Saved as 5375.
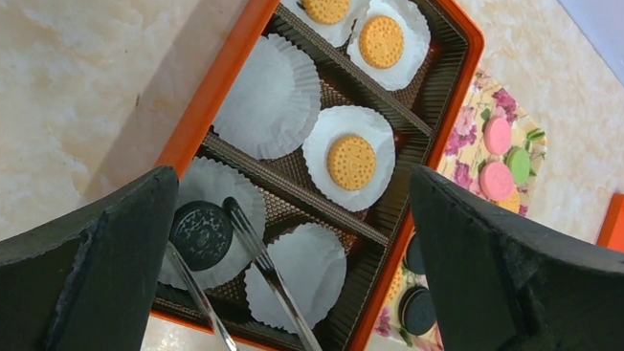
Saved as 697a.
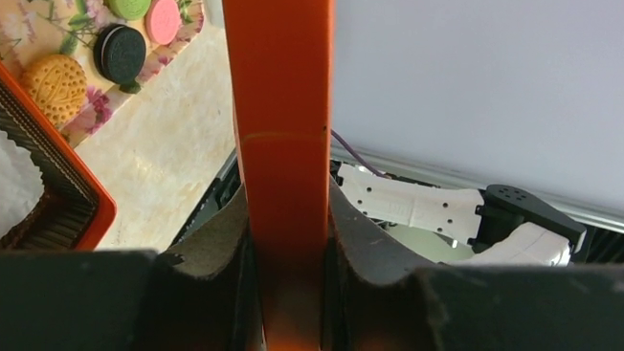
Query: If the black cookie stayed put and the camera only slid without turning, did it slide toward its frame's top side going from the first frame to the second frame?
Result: no
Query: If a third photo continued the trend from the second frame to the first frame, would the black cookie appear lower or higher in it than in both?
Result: lower
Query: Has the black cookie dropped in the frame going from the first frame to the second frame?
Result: no
